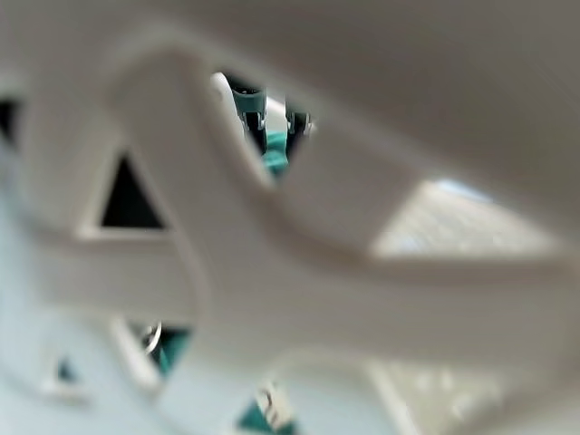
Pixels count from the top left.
Let me know whether pixel (120,168) is farther from the camera than 3 centimeters. (yes/no)

yes

Tell me the distance from the viewpoint to pixel (359,320). Report lengths in centimetres. Round it. Just the number.

5

How far is pixel (212,326) from me, looking through this camera? Report lengths in centimetres. Round it. Just the number.

6

Find the distance between pixel (120,168) and pixel (359,320). Report lengths in centimetres. Round it. Just the number.

6

